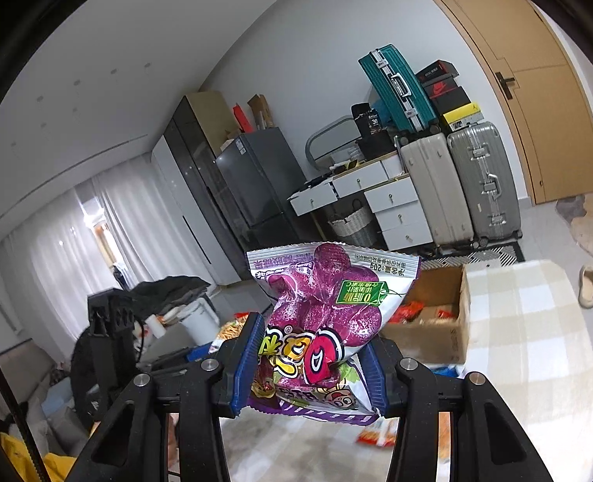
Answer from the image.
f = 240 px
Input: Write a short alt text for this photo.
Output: A black two-jawed gripper holds up a snack bag in a tilted view of a room with luggage, drawers and a curtained window.
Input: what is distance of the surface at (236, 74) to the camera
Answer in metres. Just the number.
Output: 2.45
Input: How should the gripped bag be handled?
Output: Squeeze gently so it doesn't burst.
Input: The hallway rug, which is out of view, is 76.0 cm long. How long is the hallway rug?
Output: 76.0 cm
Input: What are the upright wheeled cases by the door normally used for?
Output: They are used for carrying clothes and belongings when travelling.
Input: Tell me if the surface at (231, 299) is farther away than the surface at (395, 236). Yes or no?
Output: Yes
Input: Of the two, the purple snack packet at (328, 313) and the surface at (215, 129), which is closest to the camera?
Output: purple snack packet at (328, 313)
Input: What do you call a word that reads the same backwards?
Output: A palindrome
